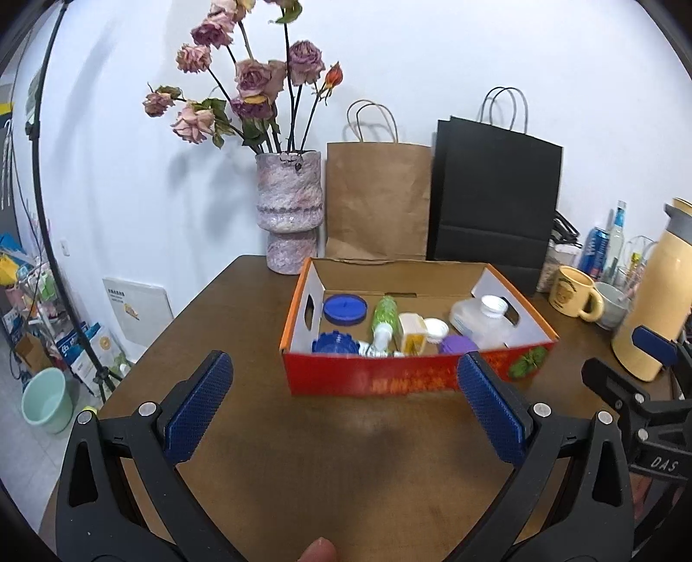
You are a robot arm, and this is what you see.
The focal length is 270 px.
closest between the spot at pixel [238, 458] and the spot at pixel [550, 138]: The spot at pixel [238, 458]
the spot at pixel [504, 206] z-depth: 41.2 cm
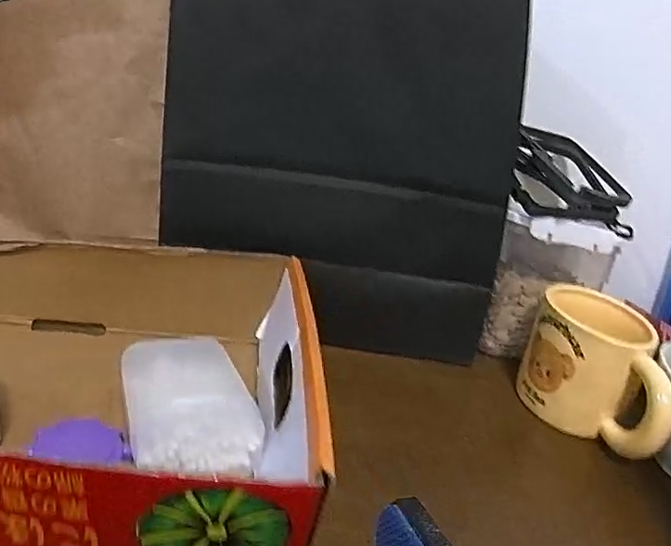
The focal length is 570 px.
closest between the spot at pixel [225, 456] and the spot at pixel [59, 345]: The spot at pixel [225, 456]
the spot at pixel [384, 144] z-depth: 38.8 cm
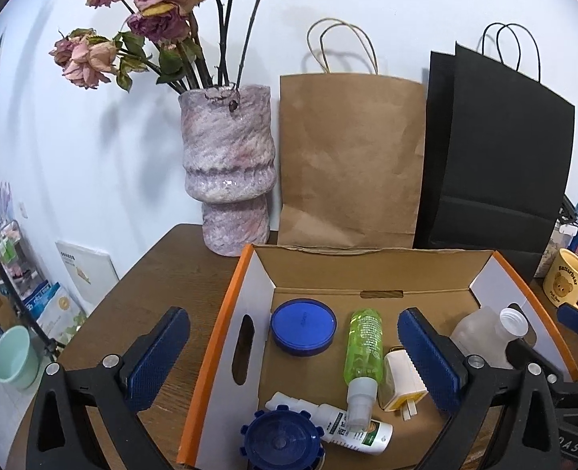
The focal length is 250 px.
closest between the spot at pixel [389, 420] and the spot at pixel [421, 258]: The spot at pixel [389, 420]
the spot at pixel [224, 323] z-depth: 17.0 cm
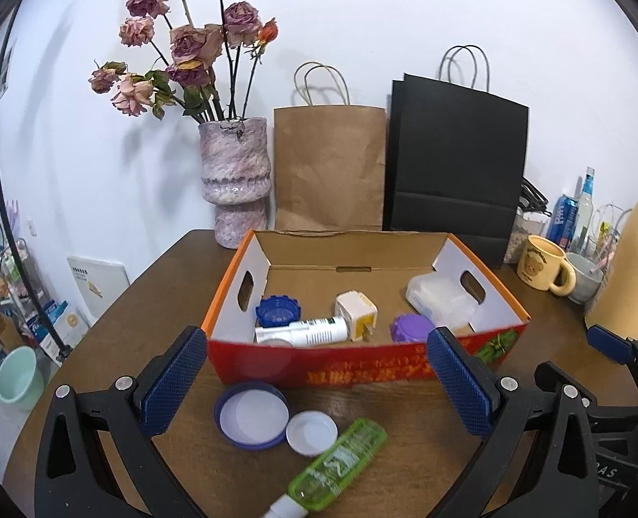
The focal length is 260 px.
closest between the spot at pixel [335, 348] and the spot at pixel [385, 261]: The spot at pixel [335, 348]
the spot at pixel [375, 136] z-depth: 40.3 cm
